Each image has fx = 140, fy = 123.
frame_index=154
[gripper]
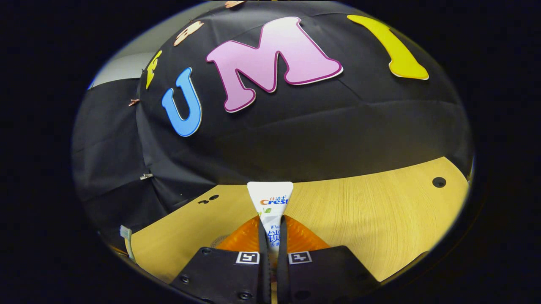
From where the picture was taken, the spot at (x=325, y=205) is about 277 millimeters away.
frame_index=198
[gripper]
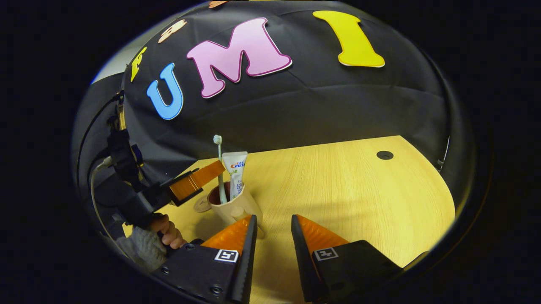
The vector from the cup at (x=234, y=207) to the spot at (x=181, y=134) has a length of 663 millimeters.
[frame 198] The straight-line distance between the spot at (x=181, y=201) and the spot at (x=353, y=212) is 255 millimeters.
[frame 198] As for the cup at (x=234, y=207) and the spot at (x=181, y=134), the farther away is the spot at (x=181, y=134).
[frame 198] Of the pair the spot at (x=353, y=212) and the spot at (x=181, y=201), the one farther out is the spot at (x=353, y=212).
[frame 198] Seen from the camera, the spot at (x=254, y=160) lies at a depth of 505 millimeters.
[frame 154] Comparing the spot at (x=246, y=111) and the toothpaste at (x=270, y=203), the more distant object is the spot at (x=246, y=111).
